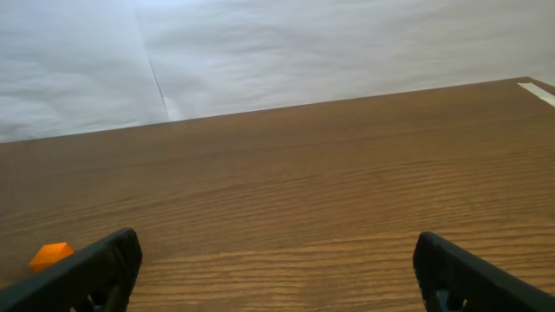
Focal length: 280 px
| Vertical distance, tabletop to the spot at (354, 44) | 11.6 centimeters |
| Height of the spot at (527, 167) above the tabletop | 0.0 centimeters |
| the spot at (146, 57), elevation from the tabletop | 14.3 centimeters |
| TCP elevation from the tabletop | 17.0 centimeters |
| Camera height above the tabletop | 24.9 centimeters |
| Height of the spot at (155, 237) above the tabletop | 0.0 centimeters |
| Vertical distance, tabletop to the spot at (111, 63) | 14.0 centimeters |
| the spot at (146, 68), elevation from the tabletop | 12.3 centimeters |
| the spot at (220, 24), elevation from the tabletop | 18.3 centimeters |
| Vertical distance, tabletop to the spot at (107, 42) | 18.1 centimeters |
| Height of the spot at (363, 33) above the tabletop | 13.4 centimeters |
